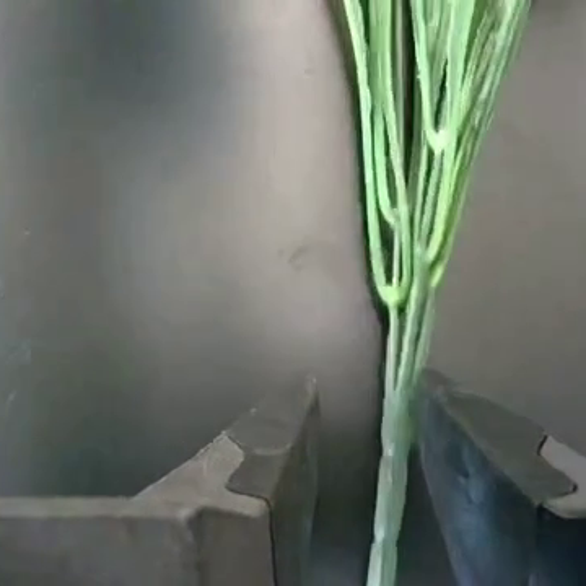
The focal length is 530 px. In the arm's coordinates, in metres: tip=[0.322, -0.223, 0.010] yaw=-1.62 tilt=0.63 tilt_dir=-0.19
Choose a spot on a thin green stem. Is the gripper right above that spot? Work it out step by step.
Thin green stem: at (391, 352)
Where the gripper would land: (362, 394)
Offset right in the image ≈ 0.006 m
Offset up in the image ≈ 0.009 m
Image right, in the arm's axes = (cos(yaw), sin(yaw)) = (cos(-1.62), sin(-1.62)) = (-0.049, -0.999)
Image up, in the arm's axes = (-sin(yaw), cos(yaw)) = (0.999, -0.049)
Move = offset right × image right + offset up × image up = 0.006 × (-0.049, -0.999) + 0.009 × (0.999, -0.049) = (0.009, -0.006) m
Goal = tip + move = (0.322, -0.223) + (0.009, -0.006) = (0.331, -0.229) m
Distance to move = √(0.009² + (-0.006)²) = 0.011 m
Lined up (within 0.02 m)? 0.011 < 0.02, so yes
